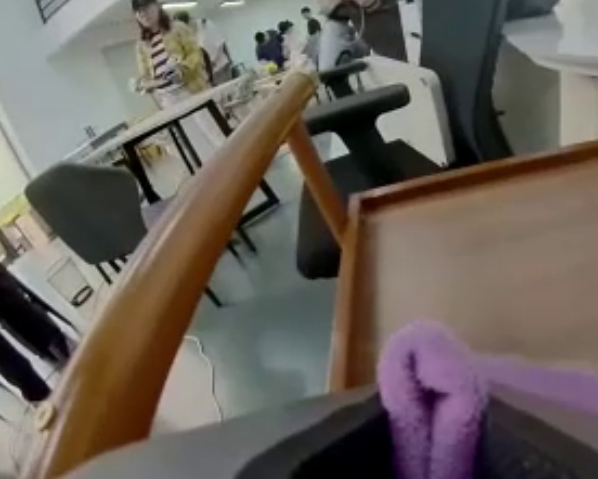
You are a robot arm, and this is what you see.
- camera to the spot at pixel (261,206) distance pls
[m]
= 1.828
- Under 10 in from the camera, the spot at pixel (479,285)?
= Yes.
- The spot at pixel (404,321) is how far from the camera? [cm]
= 19.2
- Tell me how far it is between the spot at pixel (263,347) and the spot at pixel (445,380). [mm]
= 1081
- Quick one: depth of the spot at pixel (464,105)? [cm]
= 56.3
